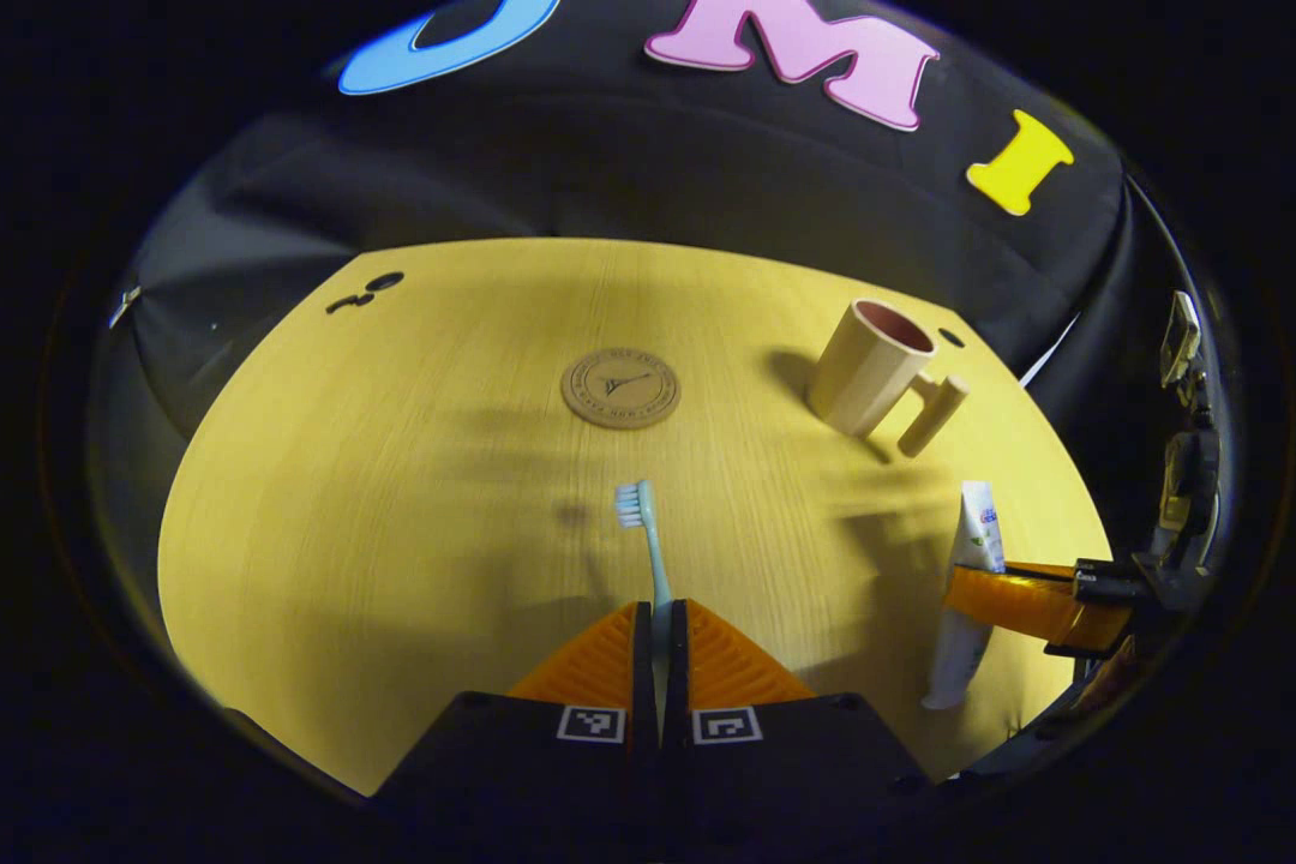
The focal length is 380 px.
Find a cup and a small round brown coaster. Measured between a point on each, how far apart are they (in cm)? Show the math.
Cup: at (876, 355), depth ≈ 23.8 cm
Small round brown coaster: at (621, 388), depth ≈ 28.8 cm
Difference across the image ≈ 18.5 cm
Depth difference = 28.8 − 23.8 = 5.0 cm
Straight-line distance = √(difference across the image² + depth difference²) = √(18.5² + 5.0²) = 19.2 cm
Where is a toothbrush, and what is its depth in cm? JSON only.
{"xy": [636, 499], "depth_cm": 16.7}
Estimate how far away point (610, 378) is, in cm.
29.5
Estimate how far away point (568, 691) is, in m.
0.078
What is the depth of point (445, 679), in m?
0.136
